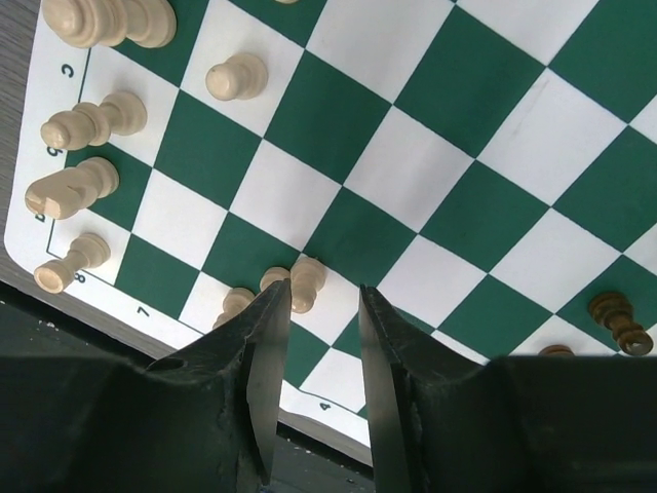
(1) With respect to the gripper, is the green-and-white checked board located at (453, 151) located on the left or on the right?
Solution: Right
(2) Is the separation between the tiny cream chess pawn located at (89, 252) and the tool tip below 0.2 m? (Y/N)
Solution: Y
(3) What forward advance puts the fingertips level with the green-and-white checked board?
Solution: 0.042 m
